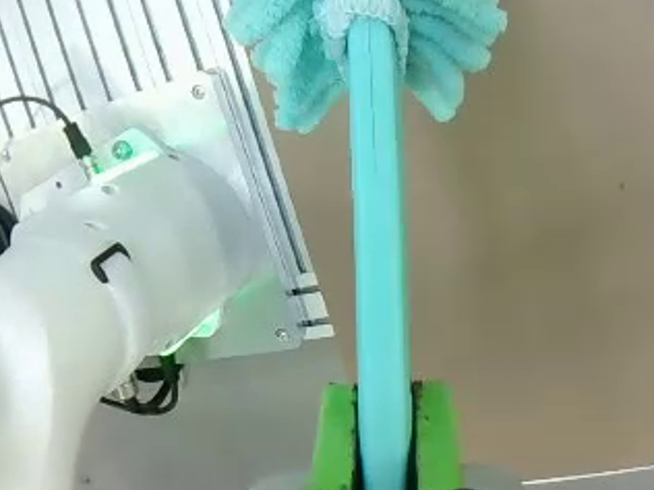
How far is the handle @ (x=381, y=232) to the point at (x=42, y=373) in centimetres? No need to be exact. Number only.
30
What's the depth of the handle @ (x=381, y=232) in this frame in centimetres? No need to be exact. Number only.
13
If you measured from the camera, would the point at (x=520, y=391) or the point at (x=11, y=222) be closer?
point at (x=520, y=391)
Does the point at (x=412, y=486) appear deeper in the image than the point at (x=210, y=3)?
No
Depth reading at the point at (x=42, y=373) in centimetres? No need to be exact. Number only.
38
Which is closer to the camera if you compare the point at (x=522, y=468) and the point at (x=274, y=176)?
point at (x=522, y=468)
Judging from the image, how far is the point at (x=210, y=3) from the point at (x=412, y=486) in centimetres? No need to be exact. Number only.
48
